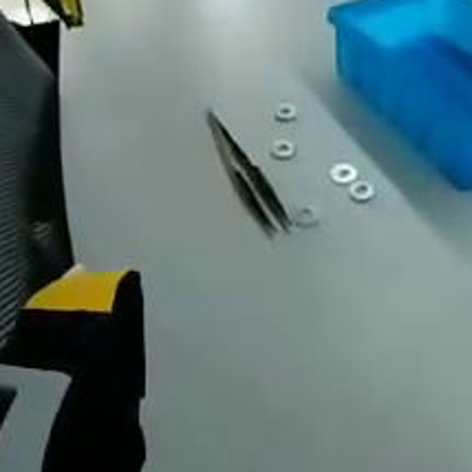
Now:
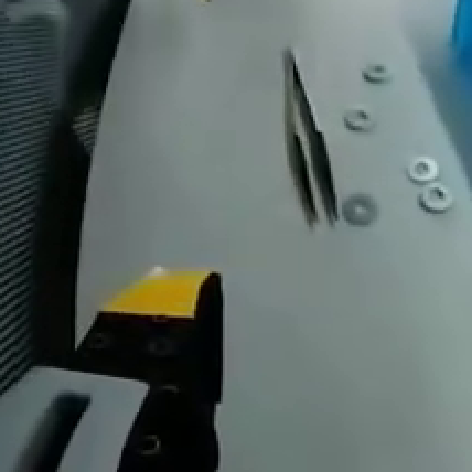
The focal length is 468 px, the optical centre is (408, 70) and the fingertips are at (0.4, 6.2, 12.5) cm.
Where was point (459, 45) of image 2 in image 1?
[346, 74]
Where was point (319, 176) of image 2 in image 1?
[265, 198]
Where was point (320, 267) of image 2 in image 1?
[283, 268]
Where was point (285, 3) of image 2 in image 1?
[197, 77]
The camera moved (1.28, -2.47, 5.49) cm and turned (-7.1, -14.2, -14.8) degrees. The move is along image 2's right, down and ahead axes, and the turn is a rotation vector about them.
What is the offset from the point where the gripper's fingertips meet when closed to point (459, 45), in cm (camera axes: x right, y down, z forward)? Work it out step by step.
Match in image 1: (346, 74)
Lens distortion: small
Corrected for the turn = (346, 74) rotated by (7.1, 14.2, 14.8) degrees = (470, 15)
Shift in y = 15 - 45 = -30 px
Pixels from centre = 15 - 70 = -55 px
Depth = (focal length · move down - pixels from centre · move ahead) / shift = (468 · (-2.47) - (-55) · 5.49) / (-30) = (-1155.96 - (-301.95)) / (-30) = -854.01 / (-30) = 28.5 cm
Right of the camera = (x - centre x) · depth / focal length = (459 - 408) · 28.5 / 468 = 3.1 cm
Down from the camera = (y - centre y) · depth / focal length = (45 - 70) · 28.5 / 468 = -1.5 cm
From the fingertips = (right, down, depth) - fingertips = (3.1, -1.5, 28.5) - (0.4, 6.2, 12.5) = (2.7, -7.7, 16.0) cm
If I closed now, would that point be between the fingertips? no
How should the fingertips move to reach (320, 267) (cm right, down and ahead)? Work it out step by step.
Match in image 1: (283, 268)
Lens distortion: noticeable, but triangulation still works here
Corrected for the turn = (283, 268) rotated by (7.1, 14.2, 14.8) degrees = (368, 176)
Shift in y = 176 - 267 = -91 px
Pixels from centre = 176 - 70 = 106 px
Depth = (focal length · move down - pixels from centre · move ahead) / shift = (468 · (-2.47) - 106 · 5.49) / (-91) = (-1155.96 - 581.94) / (-91) = -1737.9 / (-91) = 19.1 cm
Right of the camera ≈ -3.8 cm
Down from the camera ≈ 8.7 cm
From the fingertips = (right, down, depth) - fingertips = (-3.8, 8.7, 19.1) - (0.4, 6.2, 12.5) = (-4.2, 2.5, 6.6) cm
If I closed now, would that point be between the fingertips? no
